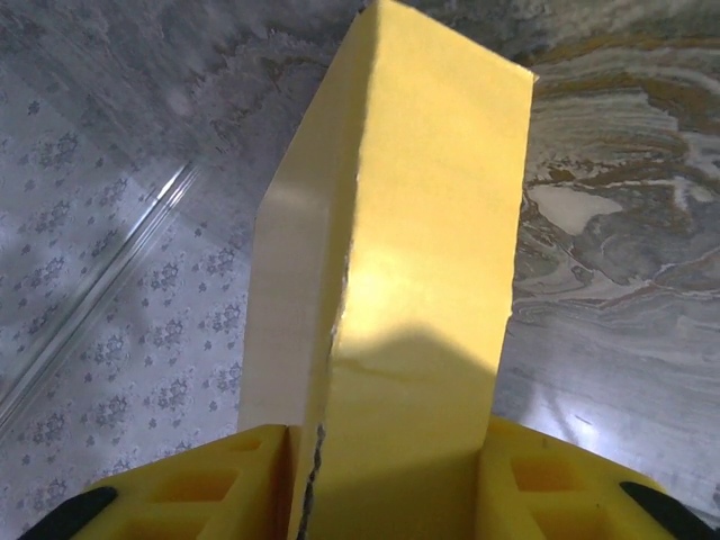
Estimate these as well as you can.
Distance of the surface at (x=471, y=269) relative to the surface at (x=631, y=411)? Answer in inches. A rough figure will do. 9 in
Please estimate how far the surface at (x=369, y=496) lies from the surface at (x=199, y=371). Answer in inches. A rough figure will do. 25 in
Estimate how far from the lens the surface at (x=631, y=411) is. Answer in inches. A rough figure will do. 9 in
Compute the norm of the vector from the surface at (x=141, y=394) to the surface at (x=125, y=33). Answer in inches. A rough figure will do. 23 in
